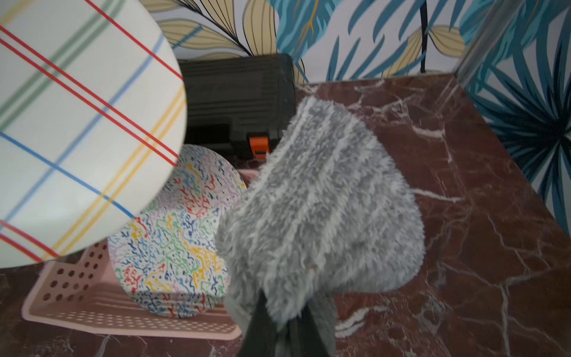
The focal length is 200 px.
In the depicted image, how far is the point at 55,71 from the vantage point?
172 mm

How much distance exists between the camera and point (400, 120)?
46.9 cm

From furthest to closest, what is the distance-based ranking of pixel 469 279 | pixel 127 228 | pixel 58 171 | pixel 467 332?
pixel 127 228 > pixel 469 279 > pixel 467 332 > pixel 58 171

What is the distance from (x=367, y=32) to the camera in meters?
0.50

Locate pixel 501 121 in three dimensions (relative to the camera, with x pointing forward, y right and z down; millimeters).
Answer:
(464, 512, -115)

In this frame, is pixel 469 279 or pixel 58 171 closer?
pixel 58 171

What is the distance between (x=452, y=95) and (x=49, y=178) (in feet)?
2.37

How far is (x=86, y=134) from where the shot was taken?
17.6 cm

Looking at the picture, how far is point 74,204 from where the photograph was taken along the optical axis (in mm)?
173

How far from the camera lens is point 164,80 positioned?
189 mm

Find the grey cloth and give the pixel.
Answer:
(318,216)

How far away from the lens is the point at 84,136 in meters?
0.17

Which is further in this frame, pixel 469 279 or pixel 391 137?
pixel 391 137

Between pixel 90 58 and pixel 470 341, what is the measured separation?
0.53 metres

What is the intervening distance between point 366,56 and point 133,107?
569 millimetres

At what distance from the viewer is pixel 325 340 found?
0.265ft

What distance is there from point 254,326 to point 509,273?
1.420 ft

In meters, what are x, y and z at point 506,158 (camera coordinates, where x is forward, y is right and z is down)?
(0.395, 0.446, -0.031)
